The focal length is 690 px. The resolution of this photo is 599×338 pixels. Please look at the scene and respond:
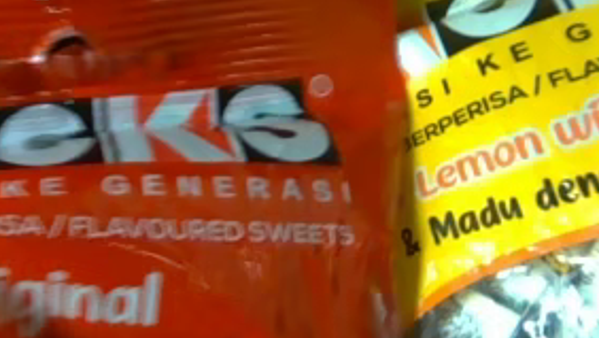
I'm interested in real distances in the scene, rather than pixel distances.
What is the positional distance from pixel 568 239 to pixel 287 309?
41mm

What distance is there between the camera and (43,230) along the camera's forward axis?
8.7cm

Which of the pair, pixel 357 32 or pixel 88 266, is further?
pixel 357 32

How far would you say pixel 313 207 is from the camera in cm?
9.9

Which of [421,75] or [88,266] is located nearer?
[88,266]

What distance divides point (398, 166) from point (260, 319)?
0.035 meters

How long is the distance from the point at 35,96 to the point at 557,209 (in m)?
0.076

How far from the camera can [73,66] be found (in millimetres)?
96

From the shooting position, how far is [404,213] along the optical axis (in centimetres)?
11.1

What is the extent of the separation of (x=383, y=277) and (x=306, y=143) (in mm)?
22

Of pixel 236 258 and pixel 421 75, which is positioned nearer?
pixel 236 258

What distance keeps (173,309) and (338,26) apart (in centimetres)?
4.9

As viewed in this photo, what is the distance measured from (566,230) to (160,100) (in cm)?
6.0

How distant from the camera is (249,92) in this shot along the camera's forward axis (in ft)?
0.343

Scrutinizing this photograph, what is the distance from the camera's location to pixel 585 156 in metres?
0.104

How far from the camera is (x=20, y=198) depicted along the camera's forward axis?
3.46 inches

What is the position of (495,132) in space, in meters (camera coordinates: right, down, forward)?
(0.028, -0.005, 0.109)

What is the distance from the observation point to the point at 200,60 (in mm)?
102

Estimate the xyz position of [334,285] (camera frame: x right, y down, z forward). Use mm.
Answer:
(4, 16, 95)

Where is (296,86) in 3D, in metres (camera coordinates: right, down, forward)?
(-0.001, -0.012, 0.106)

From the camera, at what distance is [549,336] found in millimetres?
103
